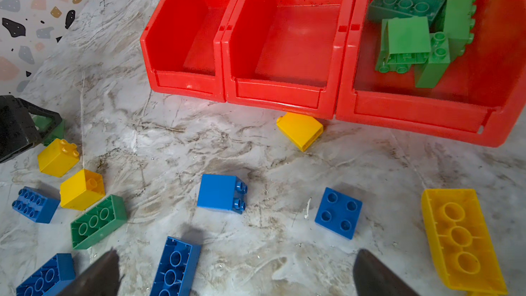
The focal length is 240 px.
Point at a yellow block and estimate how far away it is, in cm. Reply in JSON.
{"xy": [302, 128], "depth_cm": 25.2}
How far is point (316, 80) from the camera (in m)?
0.28
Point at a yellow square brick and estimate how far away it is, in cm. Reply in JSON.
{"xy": [58, 158], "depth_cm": 34.7}
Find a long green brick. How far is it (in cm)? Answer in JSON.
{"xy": [105, 217], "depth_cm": 29.3}
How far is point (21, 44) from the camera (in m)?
0.54
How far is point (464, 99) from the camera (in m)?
0.22
